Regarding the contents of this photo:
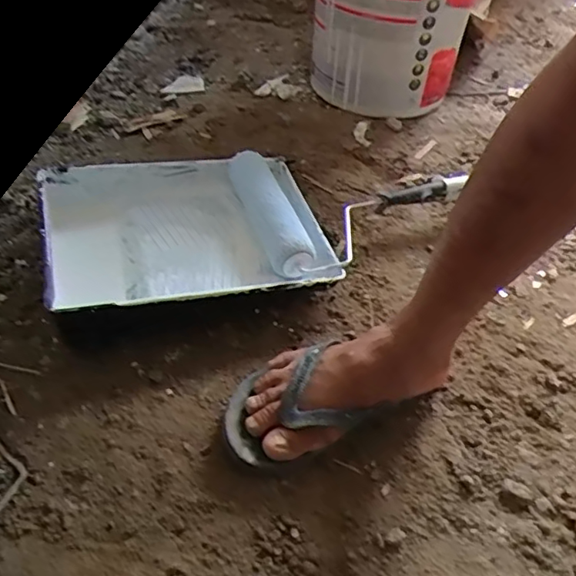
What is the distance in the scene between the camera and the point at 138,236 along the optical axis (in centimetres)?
78.3

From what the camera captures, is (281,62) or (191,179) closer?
(191,179)

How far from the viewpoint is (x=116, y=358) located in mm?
667

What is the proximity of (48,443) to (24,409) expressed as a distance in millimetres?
56

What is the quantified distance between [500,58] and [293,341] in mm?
922

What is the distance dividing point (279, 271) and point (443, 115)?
0.552 metres

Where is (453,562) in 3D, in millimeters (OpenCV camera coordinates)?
(154, 257, 544)

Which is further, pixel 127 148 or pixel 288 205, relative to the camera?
pixel 127 148

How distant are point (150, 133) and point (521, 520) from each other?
2.658ft

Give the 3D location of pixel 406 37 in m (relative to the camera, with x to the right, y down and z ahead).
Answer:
(0.199, -0.419, 0.974)

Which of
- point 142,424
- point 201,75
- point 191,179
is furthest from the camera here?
point 201,75

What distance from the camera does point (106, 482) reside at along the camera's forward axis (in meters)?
0.576

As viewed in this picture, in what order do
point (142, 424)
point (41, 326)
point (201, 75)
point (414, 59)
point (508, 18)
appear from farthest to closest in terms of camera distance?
point (508, 18) → point (201, 75) → point (414, 59) → point (41, 326) → point (142, 424)

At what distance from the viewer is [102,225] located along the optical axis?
0.778 m

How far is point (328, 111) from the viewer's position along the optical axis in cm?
110.3

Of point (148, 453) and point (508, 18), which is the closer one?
point (148, 453)

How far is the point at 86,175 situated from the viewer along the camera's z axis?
800mm

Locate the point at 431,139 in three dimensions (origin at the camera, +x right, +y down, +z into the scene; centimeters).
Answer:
(25.6, -26.4, 103.8)

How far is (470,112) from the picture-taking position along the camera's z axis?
110.1 cm

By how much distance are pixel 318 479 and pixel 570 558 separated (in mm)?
246

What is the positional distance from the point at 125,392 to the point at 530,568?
17.37 inches

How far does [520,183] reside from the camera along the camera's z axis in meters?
0.432

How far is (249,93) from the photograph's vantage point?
1088 mm
